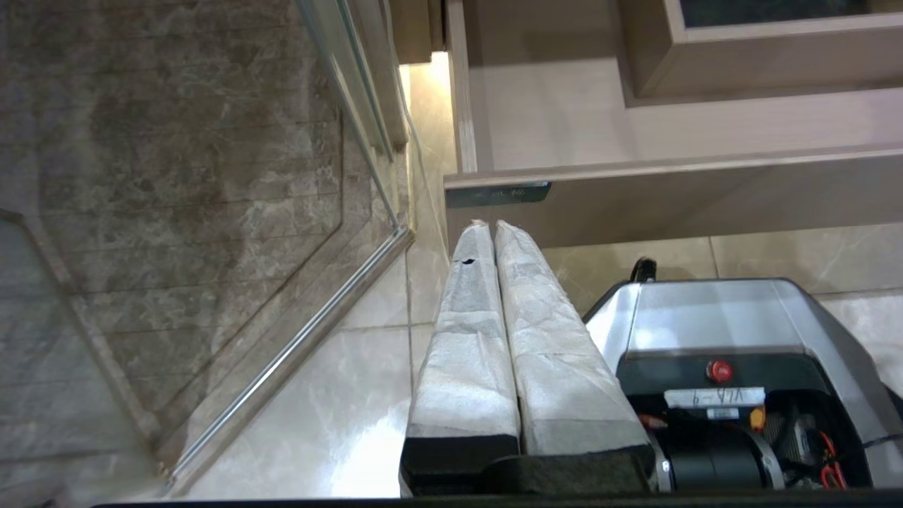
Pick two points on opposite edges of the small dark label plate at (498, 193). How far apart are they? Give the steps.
Real size ≈ 9.3 cm
Edges: (445, 198), (550, 190)
Apparent size = √((550 − 445)² + (198 − 190)²) = 105 px
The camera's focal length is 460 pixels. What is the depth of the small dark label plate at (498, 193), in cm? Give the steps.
Depth = focal length × real size / apparent size = 460 × 9.3 / 105 = 40.7 cm
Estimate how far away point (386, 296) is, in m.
0.79
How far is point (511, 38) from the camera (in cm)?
64.6
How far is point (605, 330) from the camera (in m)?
0.54
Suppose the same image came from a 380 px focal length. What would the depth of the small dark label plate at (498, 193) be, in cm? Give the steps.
Depth = focal length × real size / apparent size = 380 × 9.3 / 105 = 33.7 cm
